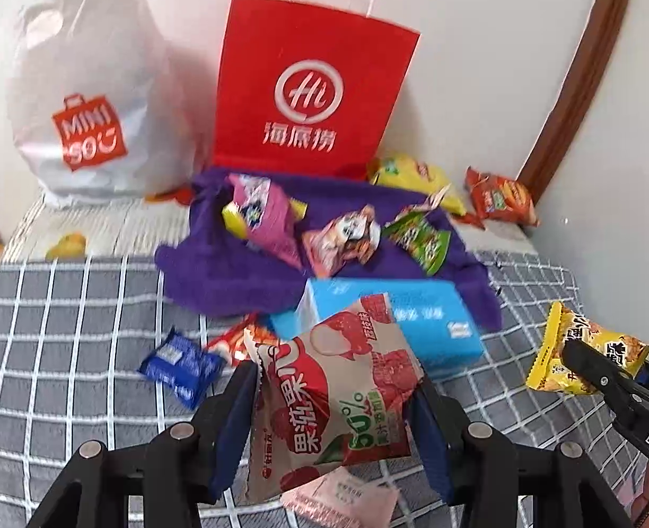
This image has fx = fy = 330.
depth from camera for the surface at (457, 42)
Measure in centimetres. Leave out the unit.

44.3

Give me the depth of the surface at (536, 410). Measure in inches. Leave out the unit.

11.2

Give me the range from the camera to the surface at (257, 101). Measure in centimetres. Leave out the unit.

36.4

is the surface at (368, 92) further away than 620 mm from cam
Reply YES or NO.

NO

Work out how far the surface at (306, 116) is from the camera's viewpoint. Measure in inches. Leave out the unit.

15.4

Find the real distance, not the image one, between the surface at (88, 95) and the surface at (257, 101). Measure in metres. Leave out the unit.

0.208

